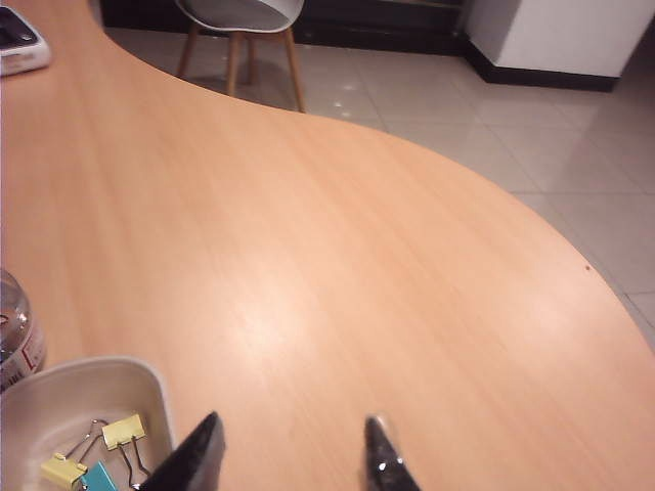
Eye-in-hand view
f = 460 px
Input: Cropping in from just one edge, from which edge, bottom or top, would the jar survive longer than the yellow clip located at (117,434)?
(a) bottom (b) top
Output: (a) bottom
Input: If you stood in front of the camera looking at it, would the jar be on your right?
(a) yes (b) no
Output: (a) yes
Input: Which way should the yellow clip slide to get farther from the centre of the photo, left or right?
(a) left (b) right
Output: (a) left
